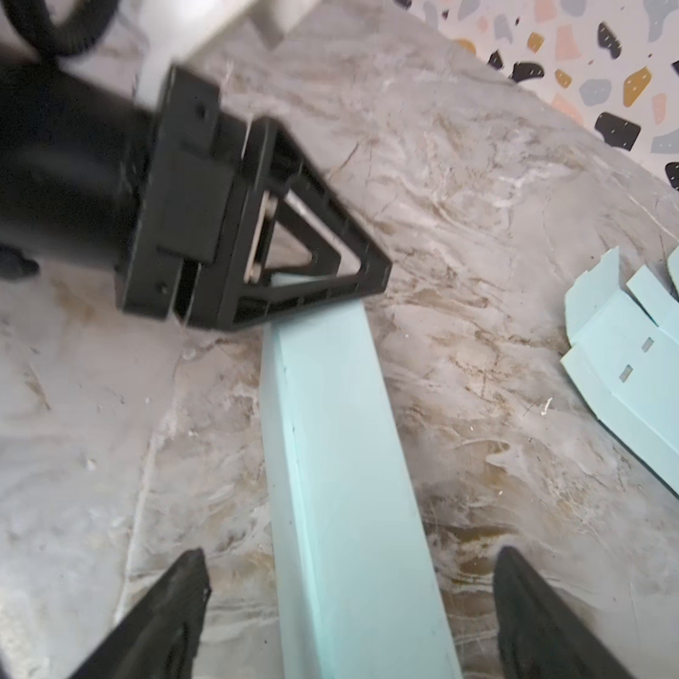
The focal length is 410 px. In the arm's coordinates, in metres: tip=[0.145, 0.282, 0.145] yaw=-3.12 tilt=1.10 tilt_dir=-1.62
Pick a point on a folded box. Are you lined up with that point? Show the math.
Folded box: at (346, 481)
Where the gripper would land, going straight down: (331, 586)
Gap right in the image: about 0.005 m
Gap up in the image: about 0.029 m
Image right, in the arm's axes = (cos(yaw), sin(yaw)) = (cos(-3.12), sin(-3.12)) = (-1.000, -0.022)
Image up, in the arm's axes = (-sin(yaw), cos(yaw)) = (0.022, -1.000)
Move = gap right * image right + gap up * image up = 0.005 * (-1.000, -0.022) + 0.029 * (0.022, -1.000) = (-0.004, -0.029) m
New position = tip + move = (0.145, 0.282) + (-0.004, -0.029) = (0.141, 0.253) m
Distance to move = sqrt((-0.004)^2 + (-0.029)^2) = 0.029 m
Lined up (within 0.02 m)? 0.029 >= 0.02, so no
